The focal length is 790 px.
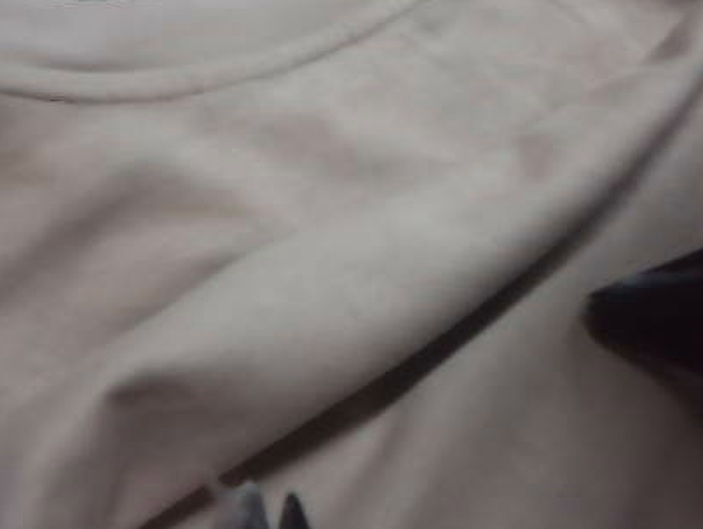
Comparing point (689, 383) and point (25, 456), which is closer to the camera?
point (25, 456)

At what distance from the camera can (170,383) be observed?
15.6 cm

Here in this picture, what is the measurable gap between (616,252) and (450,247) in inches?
2.42

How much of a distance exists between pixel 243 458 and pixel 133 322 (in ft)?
0.133

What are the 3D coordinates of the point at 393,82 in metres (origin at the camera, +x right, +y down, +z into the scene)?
(0.012, -0.051, 0.218)

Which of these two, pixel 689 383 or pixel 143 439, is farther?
pixel 689 383

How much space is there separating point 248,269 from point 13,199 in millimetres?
56

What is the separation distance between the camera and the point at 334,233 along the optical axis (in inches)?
7.10

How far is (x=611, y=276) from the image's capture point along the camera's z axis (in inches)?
8.54

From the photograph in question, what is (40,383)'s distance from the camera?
17.3 cm

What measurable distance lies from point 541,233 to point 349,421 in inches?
2.58

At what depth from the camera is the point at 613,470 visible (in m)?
0.200

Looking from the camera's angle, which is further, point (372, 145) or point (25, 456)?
point (372, 145)

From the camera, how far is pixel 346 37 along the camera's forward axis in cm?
21.5

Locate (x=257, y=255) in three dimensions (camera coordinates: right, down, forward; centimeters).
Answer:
(-2.1, -0.2, 17.5)

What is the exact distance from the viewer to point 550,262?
0.211 meters

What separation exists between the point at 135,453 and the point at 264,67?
0.102 meters

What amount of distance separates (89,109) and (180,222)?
34 millimetres

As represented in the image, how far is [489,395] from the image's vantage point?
191mm

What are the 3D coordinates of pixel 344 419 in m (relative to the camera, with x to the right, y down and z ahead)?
(-0.002, 0.035, 0.183)

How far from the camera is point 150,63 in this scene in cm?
19.3
